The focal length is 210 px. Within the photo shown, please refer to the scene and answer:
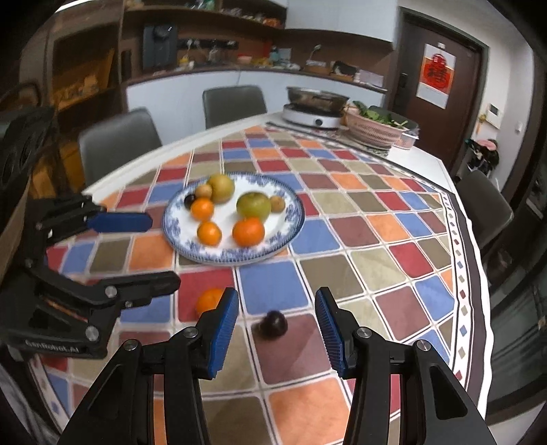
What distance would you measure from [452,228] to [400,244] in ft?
0.698

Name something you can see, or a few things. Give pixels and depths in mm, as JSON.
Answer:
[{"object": "loose dark plum", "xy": [272, 324], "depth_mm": 183}, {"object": "blue-patterned plate", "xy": [291, 236], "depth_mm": 276}]

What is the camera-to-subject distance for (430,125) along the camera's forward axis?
1.513 meters

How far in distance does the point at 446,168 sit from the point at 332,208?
87.66 inches

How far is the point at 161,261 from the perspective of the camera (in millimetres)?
245

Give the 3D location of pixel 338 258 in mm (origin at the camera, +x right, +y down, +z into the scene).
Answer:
(84, 30, 275)

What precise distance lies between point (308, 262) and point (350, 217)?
131mm

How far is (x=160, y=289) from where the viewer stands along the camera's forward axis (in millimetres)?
111

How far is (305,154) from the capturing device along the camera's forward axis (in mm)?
525

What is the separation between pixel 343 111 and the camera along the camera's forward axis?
0.713 metres

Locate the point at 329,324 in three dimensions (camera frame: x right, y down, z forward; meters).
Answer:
(0.025, 0.041, 0.090)

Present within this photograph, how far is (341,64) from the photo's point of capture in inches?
58.12

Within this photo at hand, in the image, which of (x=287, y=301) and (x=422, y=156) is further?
(x=422, y=156)

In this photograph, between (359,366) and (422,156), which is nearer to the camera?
(359,366)

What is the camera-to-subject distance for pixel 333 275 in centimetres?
25.4

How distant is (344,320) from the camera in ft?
0.287

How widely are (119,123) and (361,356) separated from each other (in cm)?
103.5
